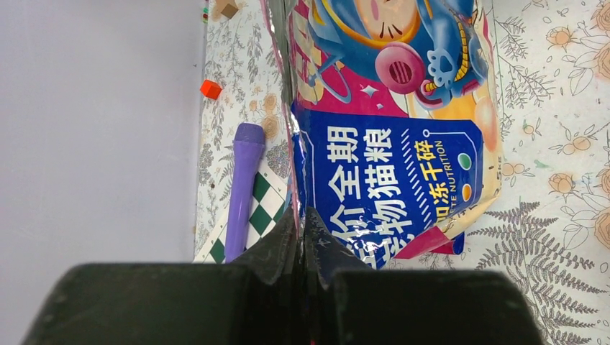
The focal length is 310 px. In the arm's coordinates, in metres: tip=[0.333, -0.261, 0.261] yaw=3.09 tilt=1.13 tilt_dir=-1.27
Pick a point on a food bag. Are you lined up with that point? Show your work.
Food bag: pixel (386, 61)
Where the gripper would land, going straight down: (434, 216)
Offset right in the image ≈ 0.027 m (measured in the arm's xy plane; from this camera angle, the point appears left of the landing spot)
Offset up in the image ≈ 0.091 m
Image right, in the arm's axes = (cos(yaw), sin(yaw)) = (cos(3.09), sin(3.09)) = (-0.999, 0.052)
Image up, in the arm's axes = (-sin(yaw), cos(yaw)) = (-0.052, -0.999)
Move = offset right × image right + offset up × image up = 0.027 × (-0.999, 0.052) + 0.091 × (-0.052, -0.999) = (-0.032, -0.090) m
New position = tip + move = (0.333, -0.261) + (-0.032, -0.090) = (0.301, -0.351) m
Length of the move = √((-0.032)² + (-0.090)²) = 0.096 m
Lined up (within 0.02 m)? 0.096 ≥ 0.02, so no
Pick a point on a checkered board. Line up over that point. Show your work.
Checkered board: pixel (265, 210)
Where the gripper would land, going straight down: (434, 216)
Offset right in the image ≈ -0.253 m
Offset up in the image ≈ 0.011 m
Image right, in the arm's axes = (cos(yaw), sin(yaw)) = (cos(3.09), sin(3.09)) = (-0.999, 0.052)
Image up, in the arm's axes = (-sin(yaw), cos(yaw)) = (-0.052, -0.999)
Move = offset right × image right + offset up × image up = -0.253 × (-0.999, 0.052) + 0.011 × (-0.052, -0.999) = (0.252, -0.024) m
New position = tip + move = (0.333, -0.261) + (0.252, -0.024) = (0.585, -0.285) m
Length of the move = √(0.252² + (-0.024)²) = 0.253 m
Already lined up (within 0.02 m)? 0.253 ≥ 0.02, so no
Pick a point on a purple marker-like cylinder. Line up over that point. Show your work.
Purple marker-like cylinder: pixel (248, 143)
Where the gripper would land, going straight down: (434, 216)
Offset right in the image ≈ -0.252 m
Offset up in the image ≈ 0.111 m
Image right, in the arm's axes = (cos(yaw), sin(yaw)) = (cos(3.09), sin(3.09)) = (-0.999, 0.052)
Image up, in the arm's axes = (-sin(yaw), cos(yaw)) = (-0.052, -0.999)
Move = offset right × image right + offset up × image up = -0.252 × (-0.999, 0.052) + 0.111 × (-0.052, -0.999) = (0.246, -0.124) m
New position = tip + move = (0.333, -0.261) + (0.246, -0.124) = (0.579, -0.385) m
Length of the move = √(0.246² + (-0.124)²) = 0.275 m
Already lined up (within 0.02 m)? 0.275 ≥ 0.02, so no
